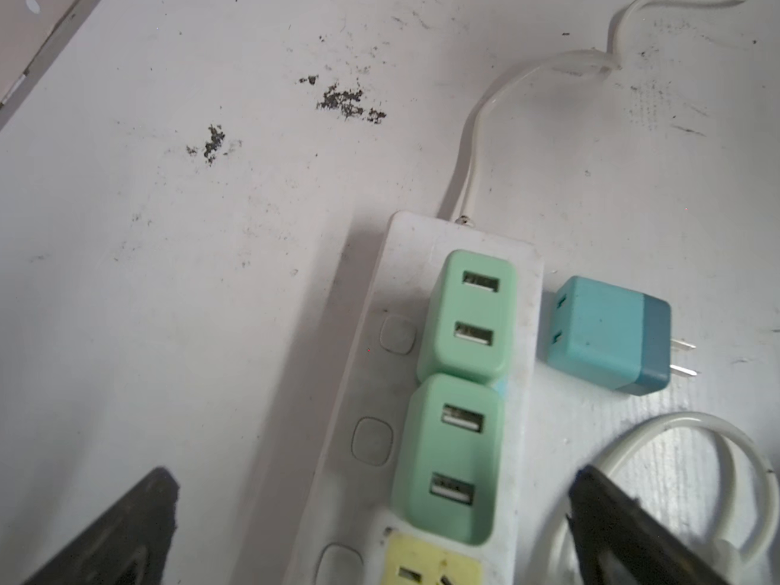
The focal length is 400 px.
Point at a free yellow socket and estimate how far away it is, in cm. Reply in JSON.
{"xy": [427, 580], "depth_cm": 14.0}
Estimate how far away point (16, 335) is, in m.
0.206
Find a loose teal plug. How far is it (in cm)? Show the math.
Pixel: (606, 340)
Endpoints: (611, 388), (637, 291)
Apparent size = √((637 - 611)² + (388 - 291)²) = 100 px
True size ≈ 4.4 cm
Depth = focal length × true size / apparent size = 400 × 4.4 / 100 = 17.6 cm
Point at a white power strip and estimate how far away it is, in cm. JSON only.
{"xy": [363, 378], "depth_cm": 16.8}
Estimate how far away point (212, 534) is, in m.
0.170
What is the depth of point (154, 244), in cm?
22.8
